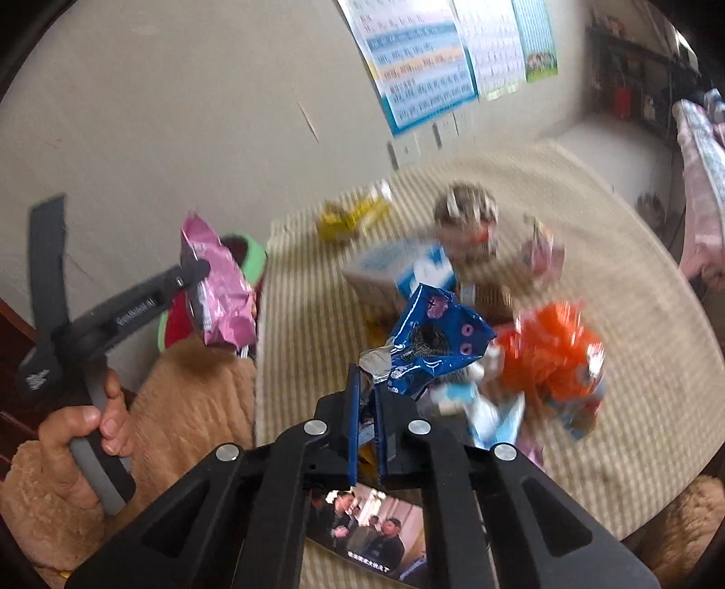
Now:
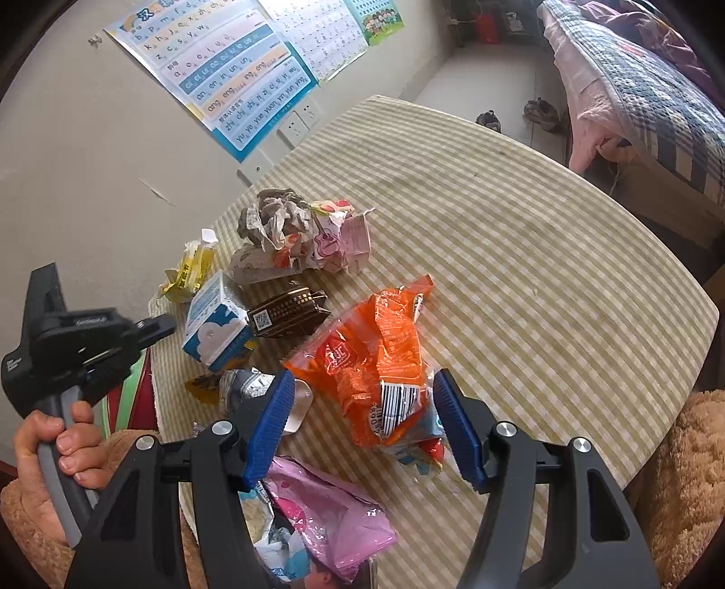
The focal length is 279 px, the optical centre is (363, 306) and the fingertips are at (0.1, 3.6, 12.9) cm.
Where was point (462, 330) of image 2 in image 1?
[609, 362]
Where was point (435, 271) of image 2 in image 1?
[598, 313]
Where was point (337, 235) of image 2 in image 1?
[549, 254]
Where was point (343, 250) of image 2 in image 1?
[548, 267]
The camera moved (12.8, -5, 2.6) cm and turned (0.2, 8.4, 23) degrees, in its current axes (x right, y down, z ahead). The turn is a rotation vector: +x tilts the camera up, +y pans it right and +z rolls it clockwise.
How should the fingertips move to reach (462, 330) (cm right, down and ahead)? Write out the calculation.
Match in image 1: (609, 362)
Lens distortion: too large to triangulate
Depth ≈ 17.8 cm
Right of the camera ≈ 6.7 cm
Down from the camera ≈ 1.6 cm
From the fingertips = (right, down, depth) − fingertips = (6.7, 1.6, 17.8) − (0.1, 3.6, 12.9) = (6.6, -2.0, 4.9) cm
Between the fingers? no
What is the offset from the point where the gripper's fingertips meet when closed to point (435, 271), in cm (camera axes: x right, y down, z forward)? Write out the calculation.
Match in image 1: (598, 313)
Lens distortion: too large to triangulate
Depth ≈ 20.3 cm
Right of the camera ≈ 5.4 cm
Down from the camera ≈ -2.6 cm
From the fingertips = (right, down, depth) − fingertips = (5.4, -2.6, 20.3) − (0.1, 3.6, 12.9) = (5.3, -6.2, 7.4) cm
Between the fingers? no
